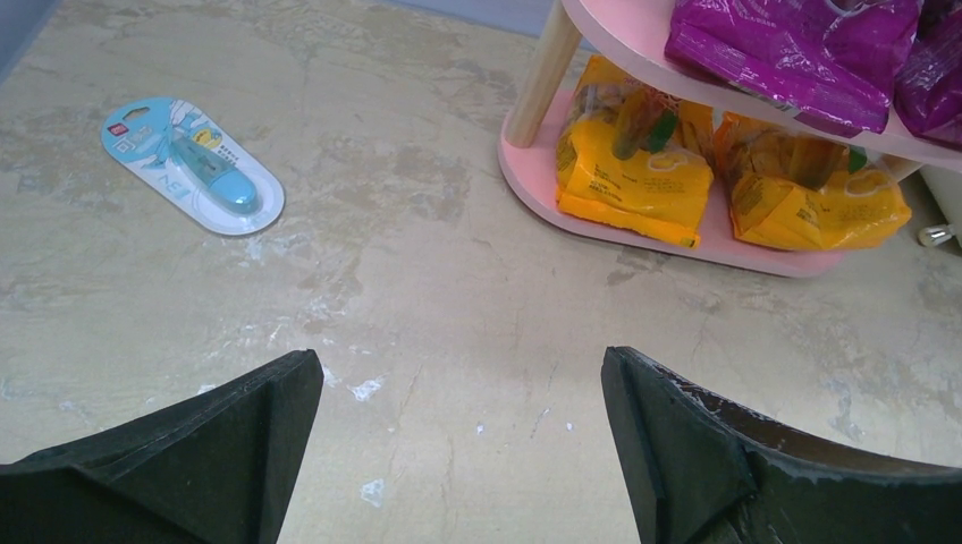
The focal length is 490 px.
1. Relative to the packet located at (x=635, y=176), is the magenta bag located at (x=812, y=53) up or down in the image?
up
2. The packet is the target. Which way does the magenta bag located at (x=812, y=53) have to move in the image to reach it, right or left?
left
3. Does the packet have to move farther from or closer to the camera to get to the magenta bag located at (x=812, y=53)?
closer
